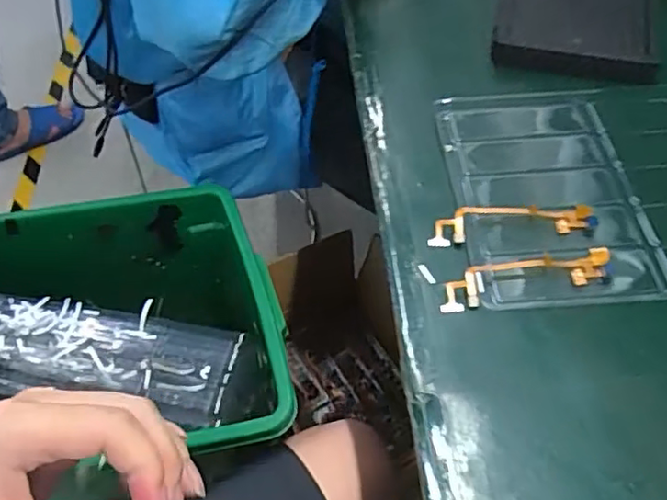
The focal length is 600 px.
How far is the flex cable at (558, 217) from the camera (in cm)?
46.1
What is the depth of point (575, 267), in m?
0.43
